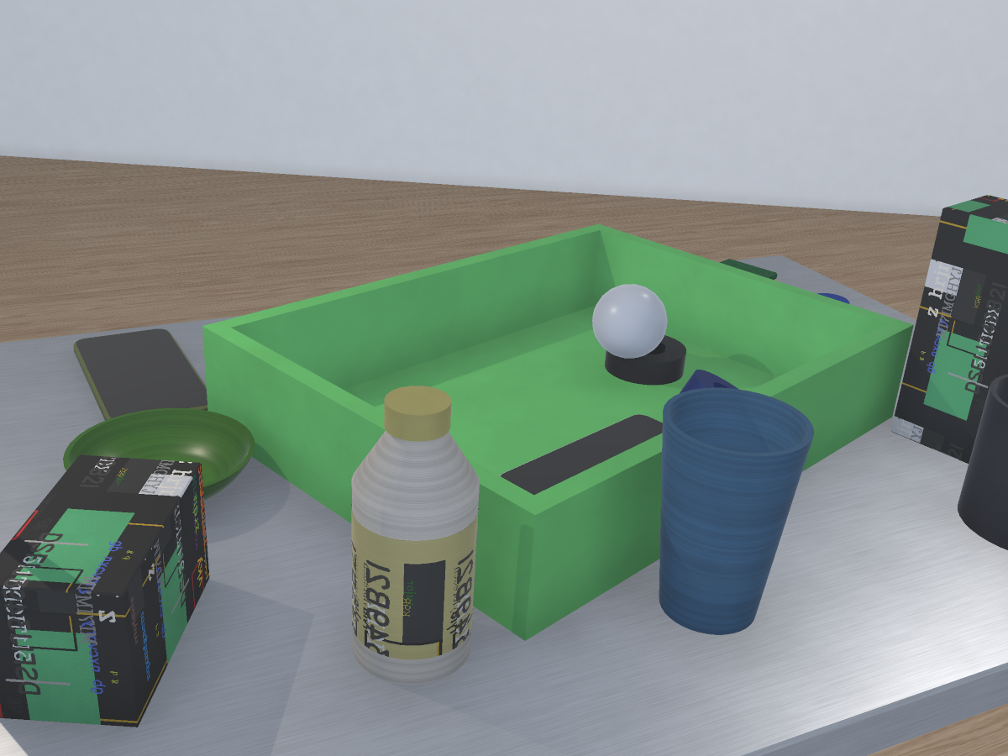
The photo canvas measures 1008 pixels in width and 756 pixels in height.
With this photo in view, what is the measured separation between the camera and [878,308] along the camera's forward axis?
1.026 metres

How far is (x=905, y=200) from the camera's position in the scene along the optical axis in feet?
12.990

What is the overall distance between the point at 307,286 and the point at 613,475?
2.478 metres

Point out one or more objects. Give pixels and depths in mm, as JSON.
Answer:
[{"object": "ball", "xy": [629, 321], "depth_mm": 793}, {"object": "cup", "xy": [725, 501], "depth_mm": 518}]

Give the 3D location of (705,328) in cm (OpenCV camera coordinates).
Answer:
(16.8, -4.1, 89.7)

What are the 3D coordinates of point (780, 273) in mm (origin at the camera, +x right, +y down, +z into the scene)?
(285, -108, 1105)

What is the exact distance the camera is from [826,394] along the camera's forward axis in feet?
2.330

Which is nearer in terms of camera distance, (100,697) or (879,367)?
(100,697)

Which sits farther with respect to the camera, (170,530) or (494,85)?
(494,85)

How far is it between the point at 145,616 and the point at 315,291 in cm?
247.5

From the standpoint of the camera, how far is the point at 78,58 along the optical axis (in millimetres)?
3852

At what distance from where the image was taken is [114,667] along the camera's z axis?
46.3 cm

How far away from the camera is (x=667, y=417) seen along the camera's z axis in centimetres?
53.5

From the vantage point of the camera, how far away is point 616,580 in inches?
23.37

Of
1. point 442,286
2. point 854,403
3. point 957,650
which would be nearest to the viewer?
point 957,650

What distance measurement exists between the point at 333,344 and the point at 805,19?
3.384 metres

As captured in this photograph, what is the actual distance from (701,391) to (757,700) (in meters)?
0.157

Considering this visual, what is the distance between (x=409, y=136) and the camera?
392.6 centimetres
